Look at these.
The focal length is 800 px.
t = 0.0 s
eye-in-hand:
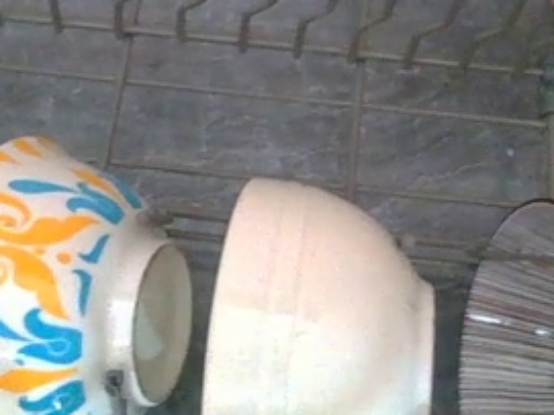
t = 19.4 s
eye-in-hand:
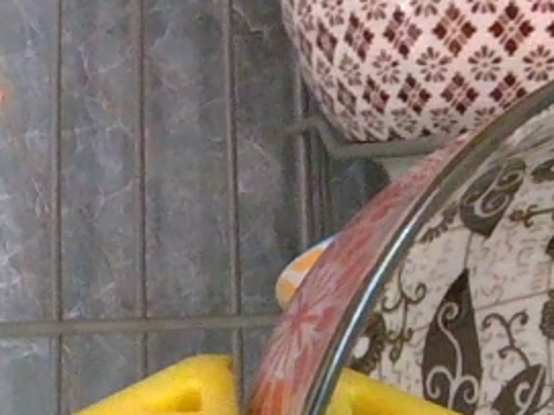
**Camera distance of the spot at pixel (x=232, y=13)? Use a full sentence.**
The range from the camera to the spot at pixel (x=232, y=13) is 0.285m.

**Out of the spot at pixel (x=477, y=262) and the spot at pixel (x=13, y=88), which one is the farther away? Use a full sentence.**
From the camera's viewpoint, the farther of the spot at pixel (x=477, y=262) and the spot at pixel (x=13, y=88) is the spot at pixel (x=13, y=88).

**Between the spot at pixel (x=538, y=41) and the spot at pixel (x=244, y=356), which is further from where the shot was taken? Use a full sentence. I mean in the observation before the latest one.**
Of the pair the spot at pixel (x=244, y=356) and the spot at pixel (x=538, y=41), the one farther out is the spot at pixel (x=538, y=41).

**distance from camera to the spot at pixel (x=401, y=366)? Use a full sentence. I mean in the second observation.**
In camera coordinates, the spot at pixel (x=401, y=366) has a depth of 0.128m.

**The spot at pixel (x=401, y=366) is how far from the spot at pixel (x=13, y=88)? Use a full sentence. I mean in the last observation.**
Measured point to point, the spot at pixel (x=13, y=88) and the spot at pixel (x=401, y=366) are 0.201m apart.

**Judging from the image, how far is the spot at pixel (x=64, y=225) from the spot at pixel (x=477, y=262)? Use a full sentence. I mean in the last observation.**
The Euclidean distance from the spot at pixel (x=64, y=225) to the spot at pixel (x=477, y=262) measures 0.184m.

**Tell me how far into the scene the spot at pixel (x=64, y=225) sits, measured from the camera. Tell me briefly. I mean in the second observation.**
The spot at pixel (x=64, y=225) is at a depth of 0.280m.

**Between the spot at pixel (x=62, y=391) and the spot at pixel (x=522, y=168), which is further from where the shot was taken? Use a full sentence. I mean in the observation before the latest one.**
Comparing the spot at pixel (x=522, y=168) with the spot at pixel (x=62, y=391), the object at greater depth is the spot at pixel (x=522, y=168).

